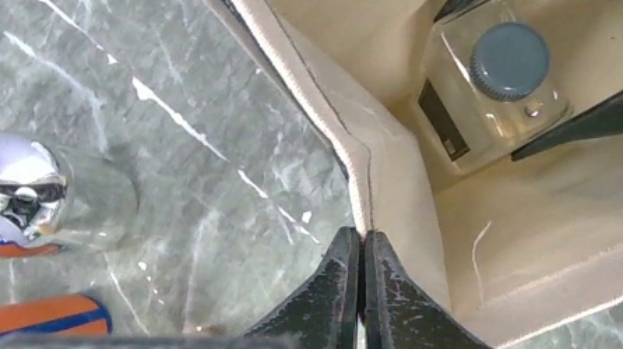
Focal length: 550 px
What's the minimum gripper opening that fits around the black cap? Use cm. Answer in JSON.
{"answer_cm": 4}
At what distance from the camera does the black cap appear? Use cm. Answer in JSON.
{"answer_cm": 25}
